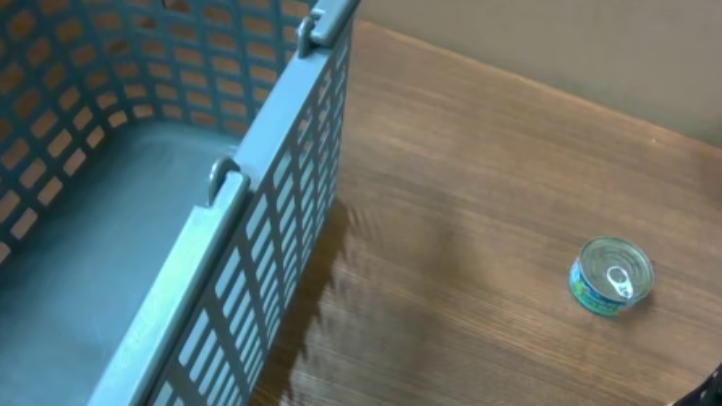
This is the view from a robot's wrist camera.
[INFO] the can at column 611, row 270 width (real): 2.7 inches.
[INFO] depth at the basket at column 125, row 190: 19.3 inches.
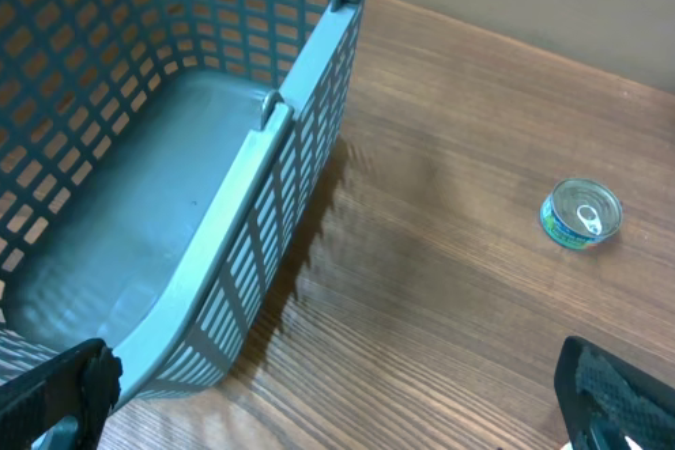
[INFO] depth at the can at column 583, row 212: 18.4 inches.
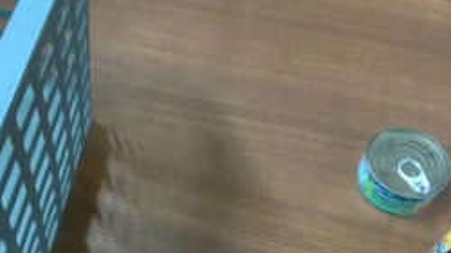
[INFO] depth at the can at column 404, row 167: 20.1 inches.
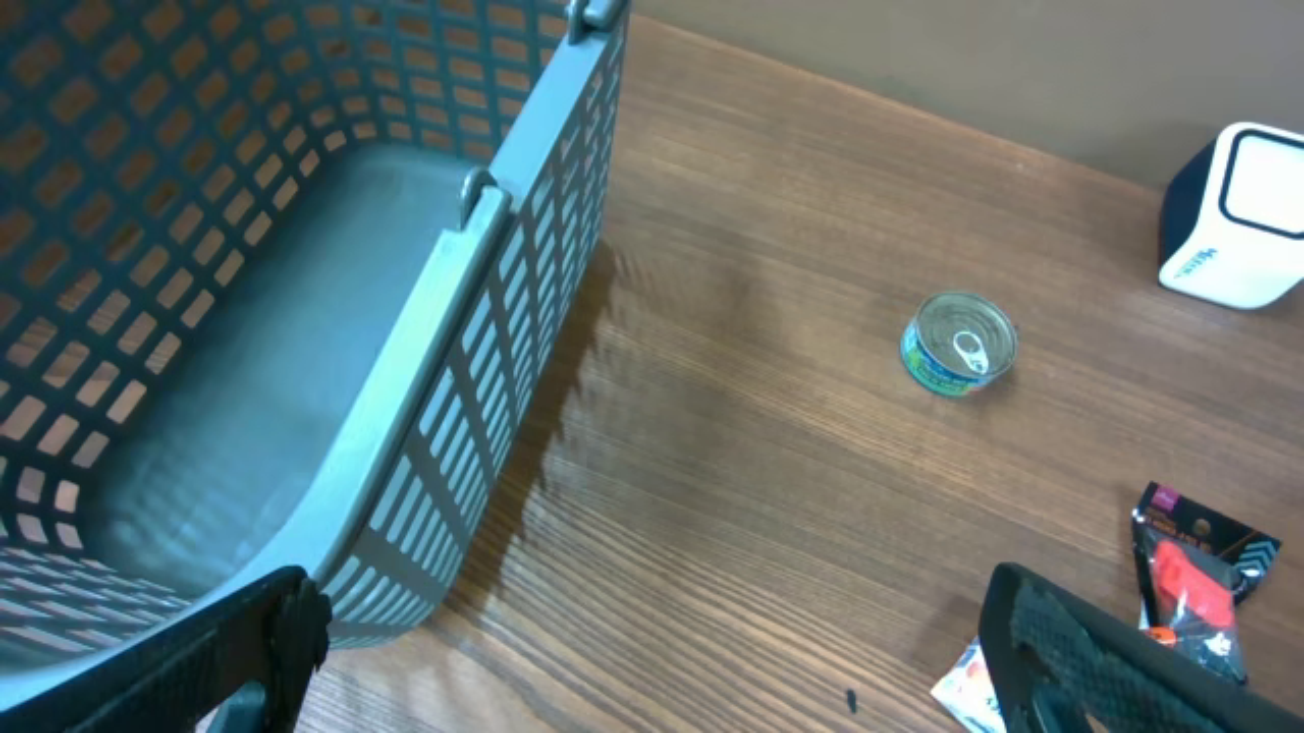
[INFO] depth at the basket at column 306, row 170: 19.9 inches.
